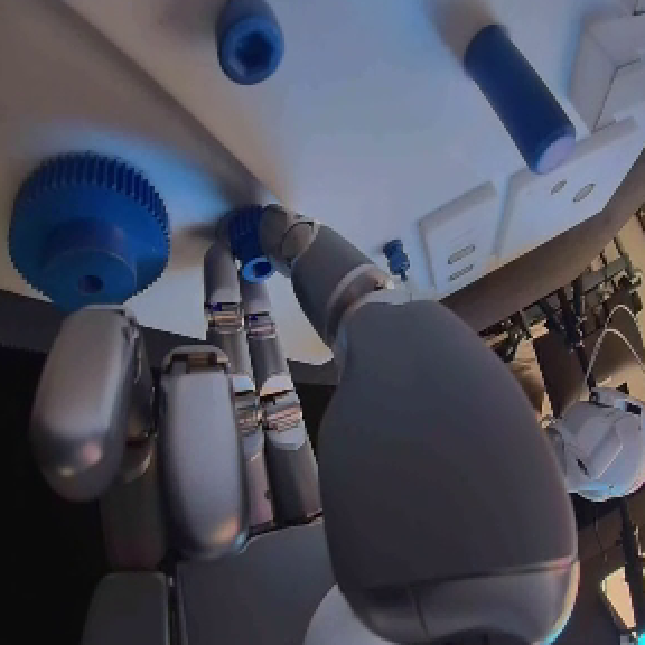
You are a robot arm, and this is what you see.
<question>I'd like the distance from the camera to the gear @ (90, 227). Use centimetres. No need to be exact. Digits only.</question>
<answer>8</answer>
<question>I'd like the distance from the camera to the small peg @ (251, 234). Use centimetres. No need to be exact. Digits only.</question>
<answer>12</answer>
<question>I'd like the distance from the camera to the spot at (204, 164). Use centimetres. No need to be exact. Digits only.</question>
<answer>10</answer>
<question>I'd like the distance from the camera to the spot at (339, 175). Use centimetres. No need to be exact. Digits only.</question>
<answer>12</answer>
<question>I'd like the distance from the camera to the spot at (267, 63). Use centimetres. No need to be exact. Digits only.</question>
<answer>5</answer>
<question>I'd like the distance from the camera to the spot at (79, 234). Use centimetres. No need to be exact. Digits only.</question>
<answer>8</answer>
